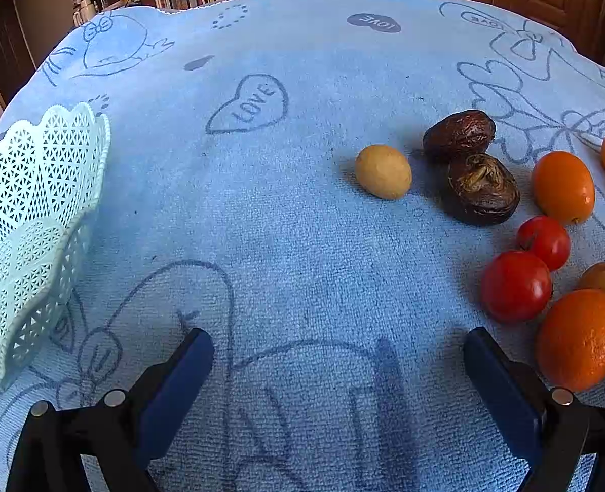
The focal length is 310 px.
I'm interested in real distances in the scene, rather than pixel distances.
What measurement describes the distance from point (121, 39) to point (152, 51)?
0.172 ft

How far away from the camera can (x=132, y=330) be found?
117mm

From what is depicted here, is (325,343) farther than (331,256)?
No

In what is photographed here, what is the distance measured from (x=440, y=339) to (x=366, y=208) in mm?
69

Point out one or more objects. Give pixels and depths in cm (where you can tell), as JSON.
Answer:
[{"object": "blue towel", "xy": [318, 227], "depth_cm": 14.0}, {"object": "mint lattice basket", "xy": [9, 237]}]

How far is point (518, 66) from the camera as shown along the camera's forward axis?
23.1 centimetres

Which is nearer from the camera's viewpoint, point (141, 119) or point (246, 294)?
point (246, 294)

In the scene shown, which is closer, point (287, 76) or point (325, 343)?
point (325, 343)

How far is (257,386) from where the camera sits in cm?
10.1

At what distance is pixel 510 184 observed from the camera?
0.398 ft

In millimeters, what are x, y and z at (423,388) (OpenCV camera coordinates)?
(41, 50, 94)

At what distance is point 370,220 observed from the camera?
5.47 inches

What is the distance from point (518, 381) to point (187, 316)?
4.74 inches

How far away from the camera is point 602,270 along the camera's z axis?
8.9cm

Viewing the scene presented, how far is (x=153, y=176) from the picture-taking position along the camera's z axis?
17.3cm

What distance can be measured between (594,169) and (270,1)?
0.458 metres

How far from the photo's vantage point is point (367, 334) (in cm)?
10.9

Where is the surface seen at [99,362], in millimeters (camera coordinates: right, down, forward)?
(-90, 50, 108)
